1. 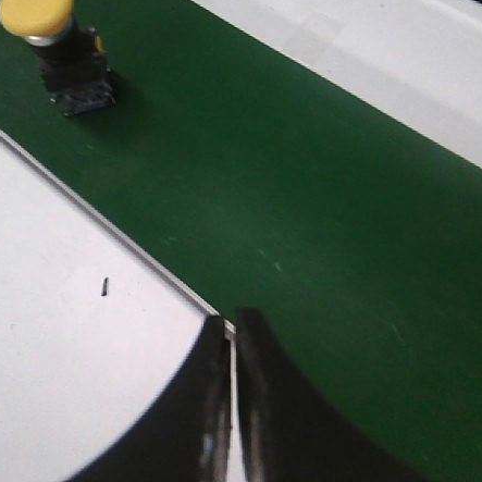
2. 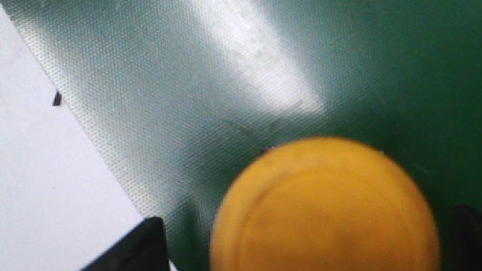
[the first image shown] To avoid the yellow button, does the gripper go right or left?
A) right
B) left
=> A) right
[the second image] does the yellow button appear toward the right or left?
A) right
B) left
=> A) right
